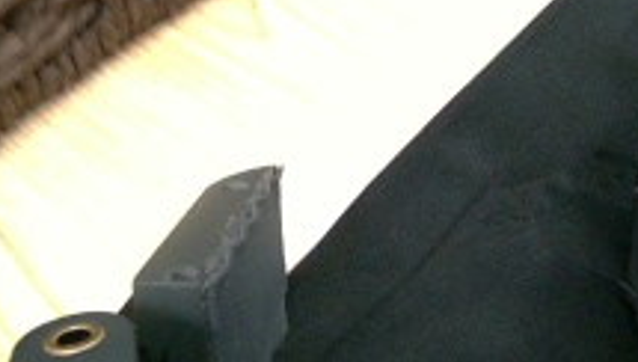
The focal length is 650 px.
the point at (x=360, y=232) compared to the point at (x=292, y=111), nearer ... point at (x=360, y=232)
the point at (x=60, y=102) depth from viewpoint (mm) ... 139
viewer distance to the point at (x=102, y=203) (mm) ... 127
